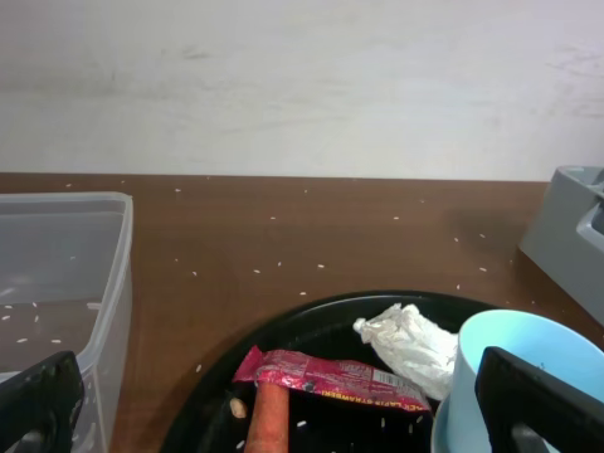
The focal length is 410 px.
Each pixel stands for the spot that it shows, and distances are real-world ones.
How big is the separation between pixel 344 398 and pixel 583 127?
65.3cm

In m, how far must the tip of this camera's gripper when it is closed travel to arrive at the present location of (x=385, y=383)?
0.194

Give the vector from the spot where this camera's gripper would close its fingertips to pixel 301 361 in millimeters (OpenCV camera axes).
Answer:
(5, 58, 183)

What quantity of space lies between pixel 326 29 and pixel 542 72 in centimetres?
33.3

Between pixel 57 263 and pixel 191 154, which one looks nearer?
pixel 57 263

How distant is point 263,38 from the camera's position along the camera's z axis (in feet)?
1.758

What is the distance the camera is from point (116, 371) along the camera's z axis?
0.833 ft

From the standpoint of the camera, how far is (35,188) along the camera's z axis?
0.534m

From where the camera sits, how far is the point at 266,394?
25.8cm

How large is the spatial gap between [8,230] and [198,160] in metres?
0.319

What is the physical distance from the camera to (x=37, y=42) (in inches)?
19.56

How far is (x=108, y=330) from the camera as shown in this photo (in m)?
0.194

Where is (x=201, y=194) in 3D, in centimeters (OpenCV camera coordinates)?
(-13.8, -4.4, 55.7)

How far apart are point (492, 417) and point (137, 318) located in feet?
1.021

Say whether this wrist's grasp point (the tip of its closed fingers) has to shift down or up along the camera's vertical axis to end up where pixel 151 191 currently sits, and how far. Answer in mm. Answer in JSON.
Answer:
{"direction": "up", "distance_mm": 81}

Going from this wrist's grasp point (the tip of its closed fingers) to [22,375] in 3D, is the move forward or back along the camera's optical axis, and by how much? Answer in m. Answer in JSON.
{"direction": "back", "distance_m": 0.019}

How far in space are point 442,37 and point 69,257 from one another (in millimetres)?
538

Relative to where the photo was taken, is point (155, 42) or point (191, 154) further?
point (191, 154)

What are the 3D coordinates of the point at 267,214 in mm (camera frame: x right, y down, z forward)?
(-45, -15, 523)

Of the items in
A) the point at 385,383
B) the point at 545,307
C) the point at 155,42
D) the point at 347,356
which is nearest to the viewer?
the point at 385,383

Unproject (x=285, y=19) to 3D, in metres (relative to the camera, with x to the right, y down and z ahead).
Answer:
(-0.022, -0.269, 0.529)

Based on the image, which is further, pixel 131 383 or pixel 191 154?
pixel 191 154

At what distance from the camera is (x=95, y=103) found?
0.542 metres

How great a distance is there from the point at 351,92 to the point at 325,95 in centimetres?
3.9

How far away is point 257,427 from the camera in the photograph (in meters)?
0.238

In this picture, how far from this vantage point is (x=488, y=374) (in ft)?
0.305

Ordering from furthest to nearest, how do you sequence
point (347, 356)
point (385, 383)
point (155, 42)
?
point (155, 42)
point (347, 356)
point (385, 383)
